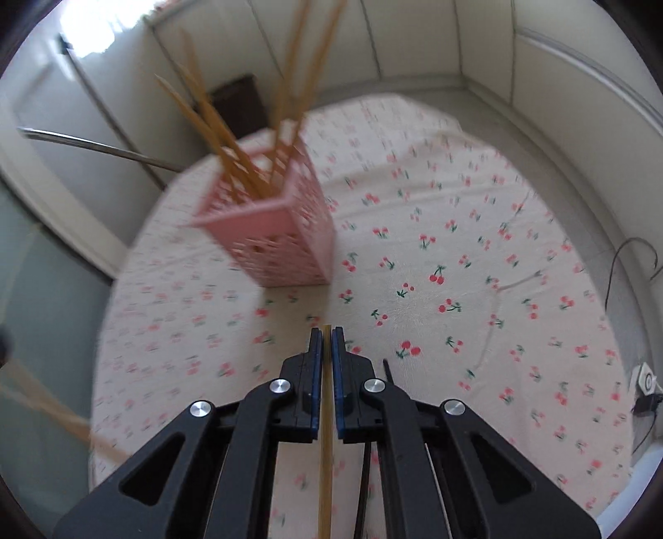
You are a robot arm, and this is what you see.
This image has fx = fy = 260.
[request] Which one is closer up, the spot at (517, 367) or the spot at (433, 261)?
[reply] the spot at (517, 367)
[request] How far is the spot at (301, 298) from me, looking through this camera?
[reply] 0.221 m
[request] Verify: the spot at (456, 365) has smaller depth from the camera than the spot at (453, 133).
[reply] yes
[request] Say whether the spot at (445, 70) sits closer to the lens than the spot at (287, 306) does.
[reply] no
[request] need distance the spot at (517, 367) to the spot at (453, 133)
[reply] 0.300 m
